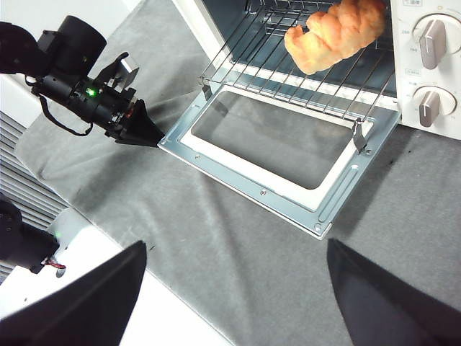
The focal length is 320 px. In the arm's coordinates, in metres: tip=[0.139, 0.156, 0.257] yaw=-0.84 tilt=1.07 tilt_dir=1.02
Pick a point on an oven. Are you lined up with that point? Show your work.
Oven: at (287, 137)
Spot straight below the gripper: (355, 345)
Offset right in the image: about -0.038 m
Offset up in the image: about 0.259 m
Image right, in the arm's axes = (cos(yaw), sin(yaw)) = (cos(-0.84), sin(-0.84)) = (0.667, -0.745)
Image up, in the arm's axes = (-sin(yaw), cos(yaw)) = (0.745, 0.667)
Move = offset right * image right + offset up * image up = -0.038 * (0.667, -0.745) + 0.259 * (0.745, 0.667) = (0.168, 0.201) m
New position = tip + move = (0.139, 0.156) + (0.168, 0.201) = (0.307, 0.357) m
Length of the move = sqrt(0.168^2 + 0.201^2) = 0.262 m
Lined up (within 0.02 m)? 0.262 >= 0.02, so no
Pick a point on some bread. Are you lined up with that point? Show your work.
Bread: at (353, 23)
Spot straight below the gripper: (355, 345)
Offset right in the image: about 0.076 m
Offset up in the image: about 0.270 m
Image right, in the arm's axes = (cos(yaw), sin(yaw)) = (cos(-0.84), sin(-0.84)) = (0.667, -0.745)
Image up, in the arm's axes = (-sin(yaw), cos(yaw)) = (0.745, 0.667)
Move = offset right * image right + offset up * image up = 0.076 * (0.667, -0.745) + 0.270 * (0.745, 0.667) = (0.252, 0.123) m
New position = tip + move = (0.139, 0.156) + (0.252, 0.123) = (0.391, 0.279) m
Length of the move = sqrt(0.252^2 + 0.123^2) = 0.280 m
Lined up (within 0.02 m)? 0.280 >= 0.02, so no
